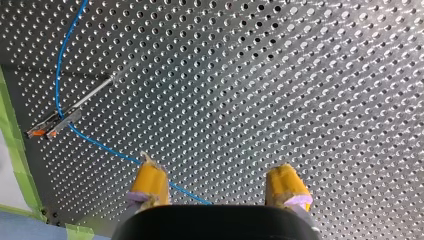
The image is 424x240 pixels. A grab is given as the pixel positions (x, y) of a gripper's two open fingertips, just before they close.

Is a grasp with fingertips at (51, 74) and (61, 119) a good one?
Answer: No

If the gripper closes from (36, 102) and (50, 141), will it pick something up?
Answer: Yes

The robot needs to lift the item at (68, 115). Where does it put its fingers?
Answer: [[24, 114], [85, 132]]

